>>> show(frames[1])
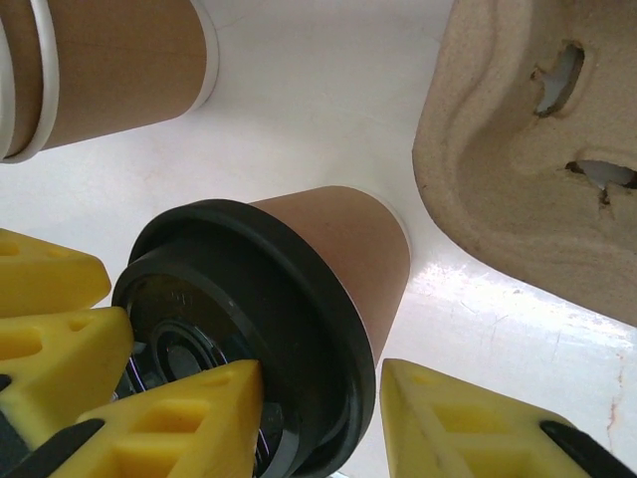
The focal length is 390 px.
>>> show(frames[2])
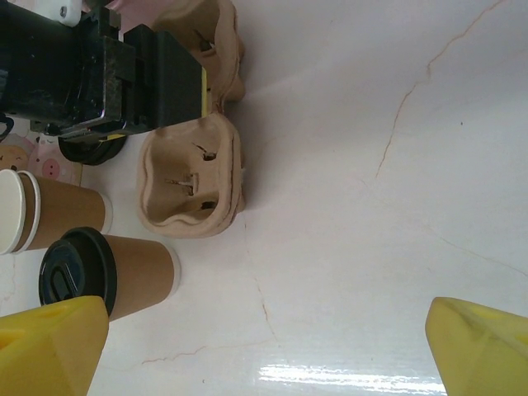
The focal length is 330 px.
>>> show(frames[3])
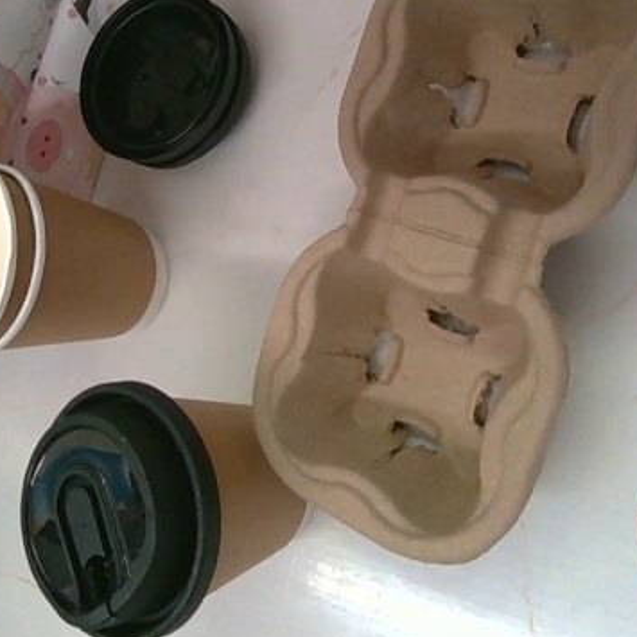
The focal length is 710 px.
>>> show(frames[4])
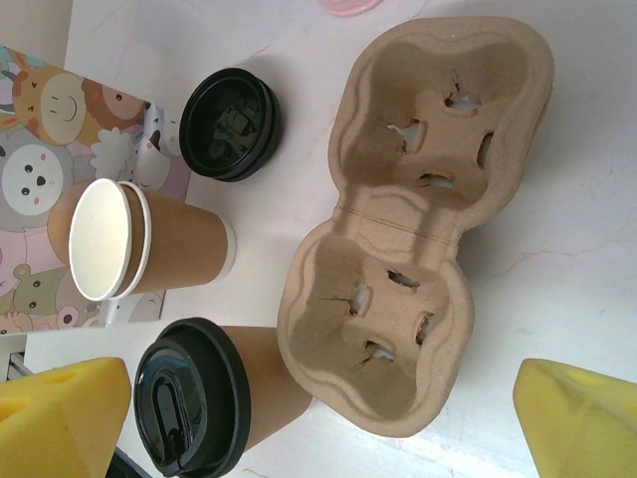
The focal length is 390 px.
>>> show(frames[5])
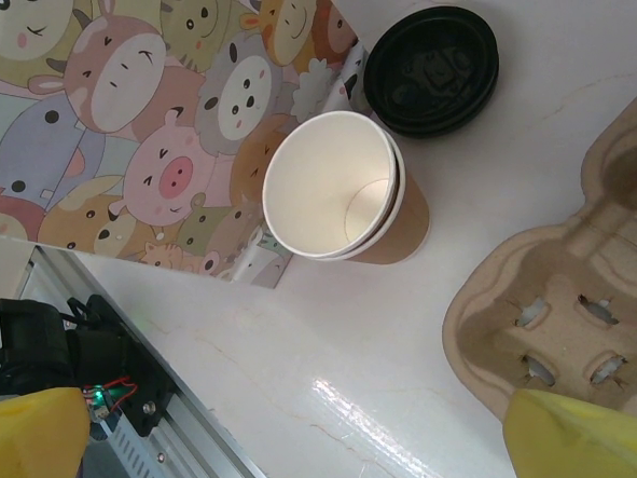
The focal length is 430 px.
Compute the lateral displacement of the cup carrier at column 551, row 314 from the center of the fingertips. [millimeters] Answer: right by 152mm
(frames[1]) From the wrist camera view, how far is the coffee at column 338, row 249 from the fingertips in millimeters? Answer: 36mm
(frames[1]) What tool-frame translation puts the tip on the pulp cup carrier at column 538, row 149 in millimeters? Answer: right by 71mm, up by 41mm, forward by 60mm
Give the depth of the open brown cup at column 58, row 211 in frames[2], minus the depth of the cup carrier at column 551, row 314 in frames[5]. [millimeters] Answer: 88mm
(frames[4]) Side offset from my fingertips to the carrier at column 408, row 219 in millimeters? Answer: right by 43mm
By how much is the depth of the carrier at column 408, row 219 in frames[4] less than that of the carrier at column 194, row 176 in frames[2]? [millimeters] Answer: 117mm
